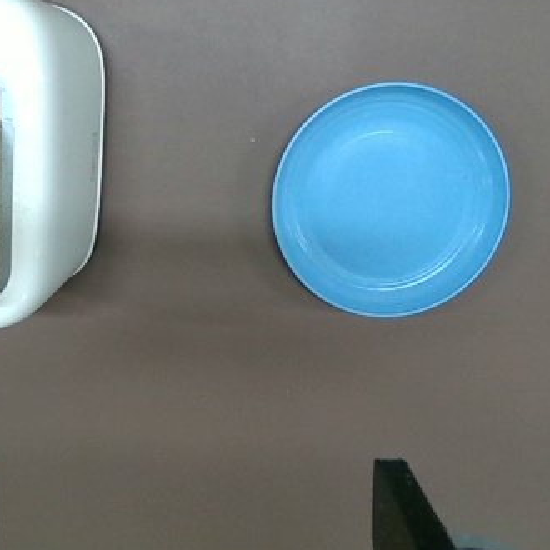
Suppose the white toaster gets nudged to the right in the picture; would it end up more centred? Yes
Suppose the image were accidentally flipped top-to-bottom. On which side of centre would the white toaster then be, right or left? Left
